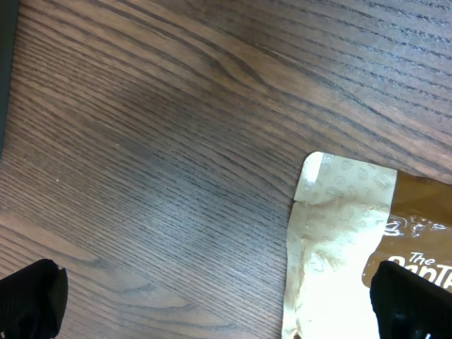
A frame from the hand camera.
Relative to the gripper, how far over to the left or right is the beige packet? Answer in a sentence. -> My estimate is 86 mm to the right.
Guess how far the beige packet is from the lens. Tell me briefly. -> 156 mm, roughly.
